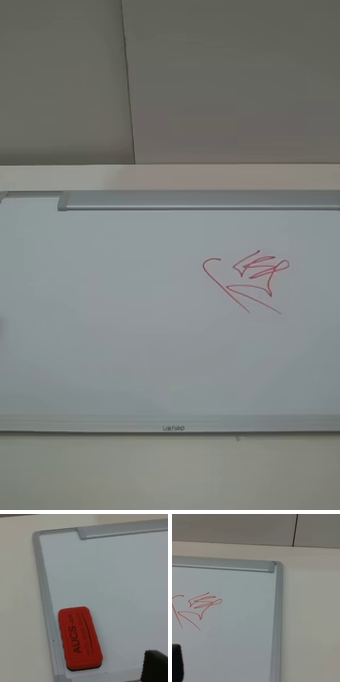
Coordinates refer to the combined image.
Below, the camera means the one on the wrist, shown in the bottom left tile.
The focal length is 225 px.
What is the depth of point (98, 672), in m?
0.354
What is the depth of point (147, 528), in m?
0.594
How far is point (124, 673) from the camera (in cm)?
35.5
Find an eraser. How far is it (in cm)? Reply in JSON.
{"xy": [79, 638], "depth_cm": 37.4}
